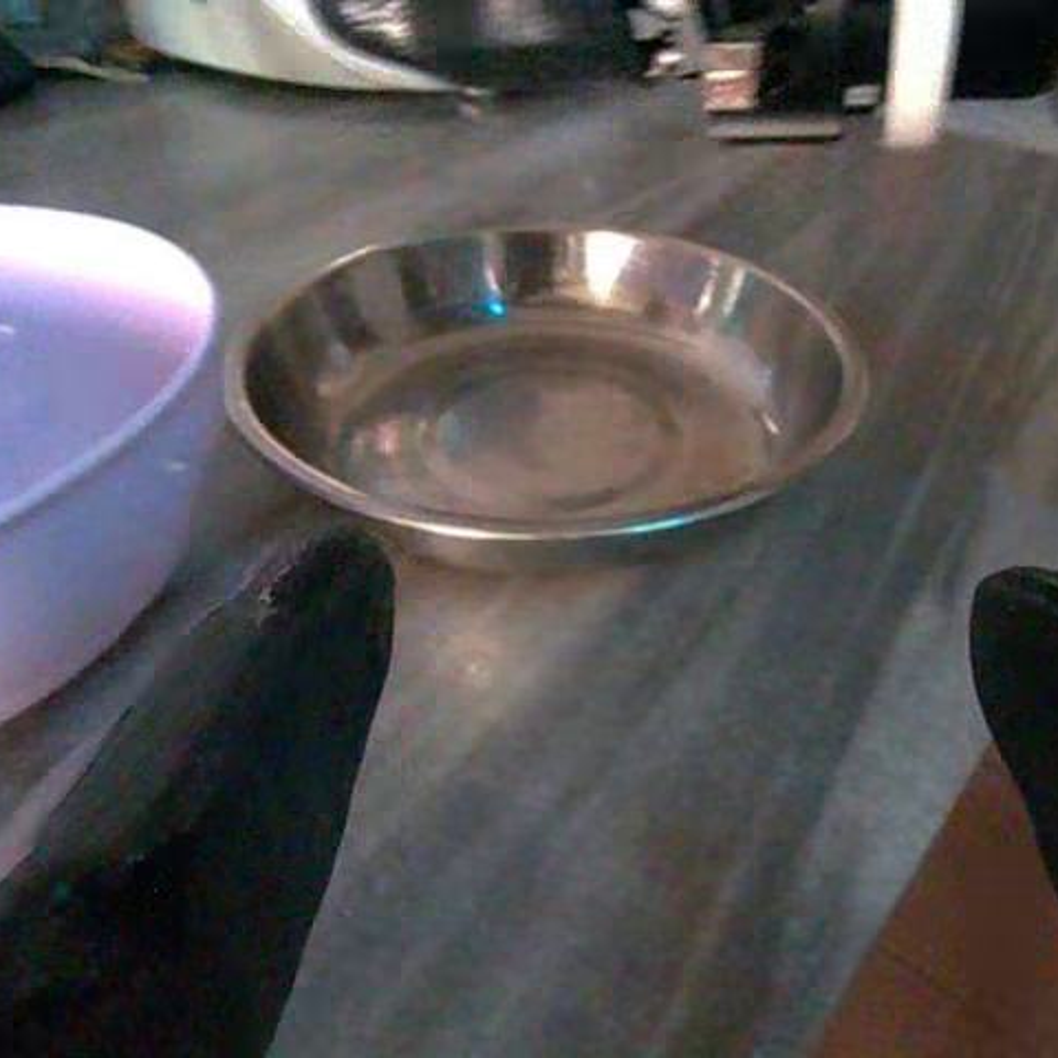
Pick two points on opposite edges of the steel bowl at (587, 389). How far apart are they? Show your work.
Physical size ≈ 14.8 cm
Endpoints: (239, 428), (861, 359)
Size in pixels = √((861 − 239)² + (428 − 359)²) = 626 px
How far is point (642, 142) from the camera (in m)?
0.456
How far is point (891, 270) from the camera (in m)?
0.349
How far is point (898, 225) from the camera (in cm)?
38.3
